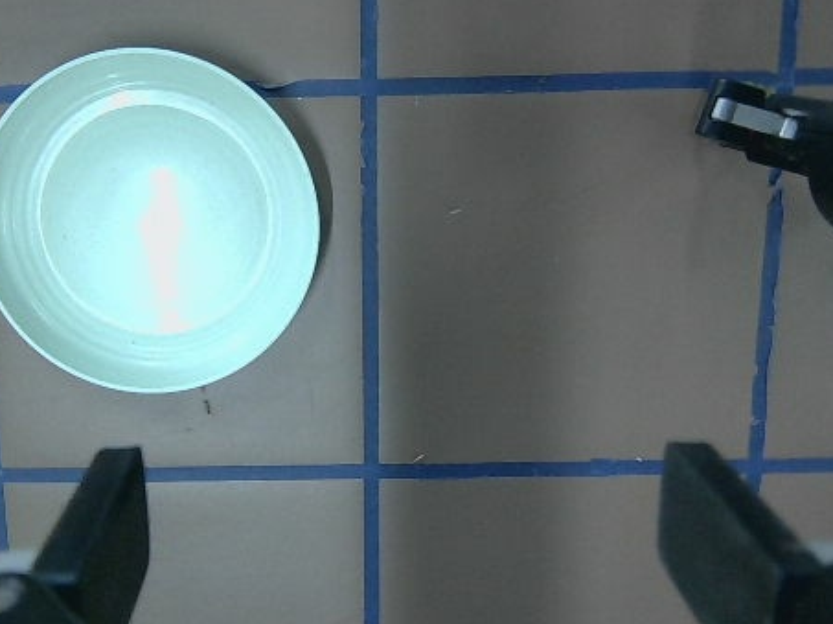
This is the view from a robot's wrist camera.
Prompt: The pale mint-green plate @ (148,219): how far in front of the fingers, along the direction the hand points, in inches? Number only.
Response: 13.7

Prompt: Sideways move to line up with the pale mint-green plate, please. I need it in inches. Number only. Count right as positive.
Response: -5.2

